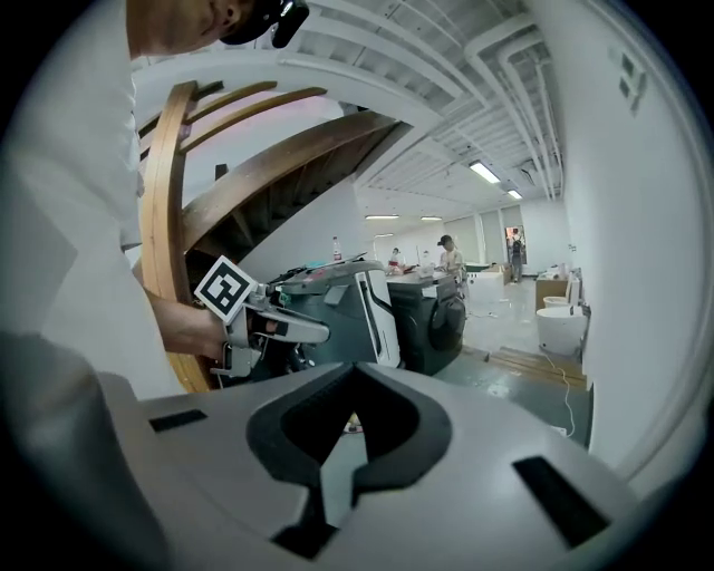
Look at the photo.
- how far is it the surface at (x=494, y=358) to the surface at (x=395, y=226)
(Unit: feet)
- ~16.1 ft
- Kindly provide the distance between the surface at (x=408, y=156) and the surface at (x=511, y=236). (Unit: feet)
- ~15.5 ft
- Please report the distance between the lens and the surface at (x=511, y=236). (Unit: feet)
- ~13.8 ft
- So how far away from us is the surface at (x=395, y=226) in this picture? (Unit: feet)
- ~18.0 ft
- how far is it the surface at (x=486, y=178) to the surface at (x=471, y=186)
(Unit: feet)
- ~4.6 ft
